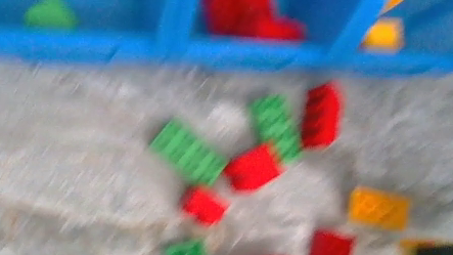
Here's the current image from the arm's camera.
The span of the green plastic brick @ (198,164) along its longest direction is 6.3 cm.
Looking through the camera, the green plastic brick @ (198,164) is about 34.7 cm away.
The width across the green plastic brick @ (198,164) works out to 3.2 cm.
